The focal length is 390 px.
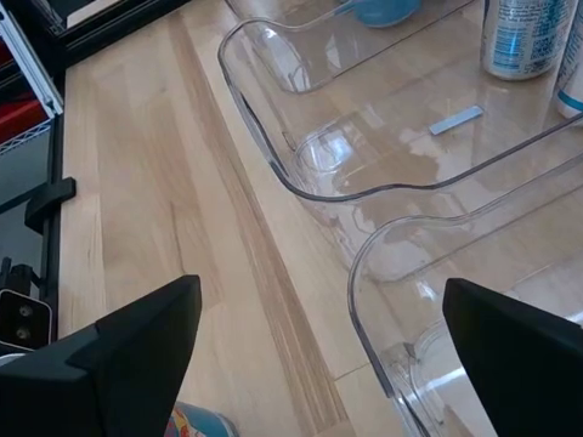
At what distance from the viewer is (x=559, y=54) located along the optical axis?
0.273 meters

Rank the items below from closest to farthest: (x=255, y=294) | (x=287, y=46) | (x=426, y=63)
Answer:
(x=255, y=294) → (x=426, y=63) → (x=287, y=46)

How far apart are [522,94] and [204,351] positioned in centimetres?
28.7

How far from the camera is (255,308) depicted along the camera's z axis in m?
0.259

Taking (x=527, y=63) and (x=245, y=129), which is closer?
(x=527, y=63)

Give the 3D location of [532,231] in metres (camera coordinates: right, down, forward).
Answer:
(0.141, 0.007, 0.230)

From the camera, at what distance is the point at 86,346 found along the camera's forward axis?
0.064 meters

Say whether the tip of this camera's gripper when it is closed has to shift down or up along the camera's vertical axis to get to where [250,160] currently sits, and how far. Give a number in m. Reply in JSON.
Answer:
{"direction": "up", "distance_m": 0.068}

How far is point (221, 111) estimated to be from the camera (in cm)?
38.9

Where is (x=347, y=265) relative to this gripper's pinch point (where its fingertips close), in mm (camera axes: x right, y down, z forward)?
(27, 11, 146)

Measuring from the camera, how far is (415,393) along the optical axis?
20.3 cm

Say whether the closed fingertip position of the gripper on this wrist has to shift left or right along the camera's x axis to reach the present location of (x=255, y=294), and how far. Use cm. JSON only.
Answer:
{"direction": "left", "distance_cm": 3.4}

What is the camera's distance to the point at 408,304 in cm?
22.9

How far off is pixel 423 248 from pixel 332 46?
24.2 cm

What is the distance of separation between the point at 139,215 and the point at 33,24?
0.361 meters

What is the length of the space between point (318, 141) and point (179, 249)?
0.142 metres

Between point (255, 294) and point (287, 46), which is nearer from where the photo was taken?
point (255, 294)

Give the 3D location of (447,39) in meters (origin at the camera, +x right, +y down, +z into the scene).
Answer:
(0.136, -0.157, 0.344)

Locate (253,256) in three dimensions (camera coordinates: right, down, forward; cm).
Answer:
(-2.8, 2.7, 28.2)

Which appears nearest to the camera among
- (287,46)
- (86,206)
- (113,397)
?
(113,397)

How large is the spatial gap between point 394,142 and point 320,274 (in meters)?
0.118

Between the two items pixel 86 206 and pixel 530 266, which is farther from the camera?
pixel 86 206

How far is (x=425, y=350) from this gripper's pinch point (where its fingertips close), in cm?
13.2

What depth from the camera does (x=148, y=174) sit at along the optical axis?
1.217 ft

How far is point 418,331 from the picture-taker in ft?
0.719

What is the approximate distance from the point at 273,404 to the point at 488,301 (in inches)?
6.64

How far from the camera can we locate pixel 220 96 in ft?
1.321
